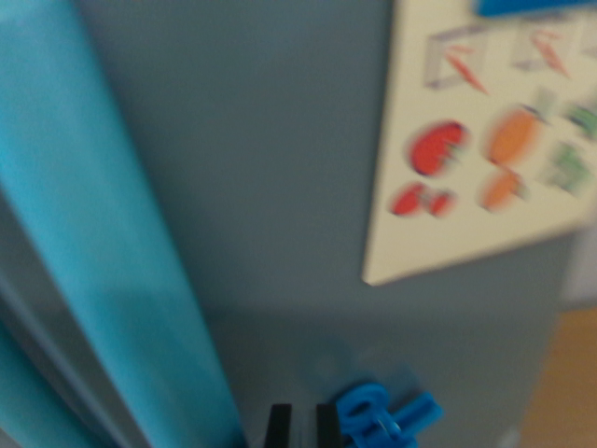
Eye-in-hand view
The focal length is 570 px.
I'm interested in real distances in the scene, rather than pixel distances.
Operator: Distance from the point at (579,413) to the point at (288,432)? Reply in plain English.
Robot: The distance separating the point at (288,432) and the point at (579,413) is roughly 373mm.
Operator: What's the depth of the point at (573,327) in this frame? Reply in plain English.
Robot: In this image, the depth of the point at (573,327) is roughly 466mm.
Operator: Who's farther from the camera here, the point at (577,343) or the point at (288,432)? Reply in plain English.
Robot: Between the point at (577,343) and the point at (288,432), the object deeper in the scene is the point at (577,343).
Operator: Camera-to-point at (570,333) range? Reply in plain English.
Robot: The range from the camera to the point at (570,333) is 463mm.
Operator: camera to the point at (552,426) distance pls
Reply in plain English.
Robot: The distance between the lens and the point at (552,426) is 423mm.
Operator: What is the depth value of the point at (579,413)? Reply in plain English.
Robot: The point at (579,413) lies at roughly 425mm from the camera.
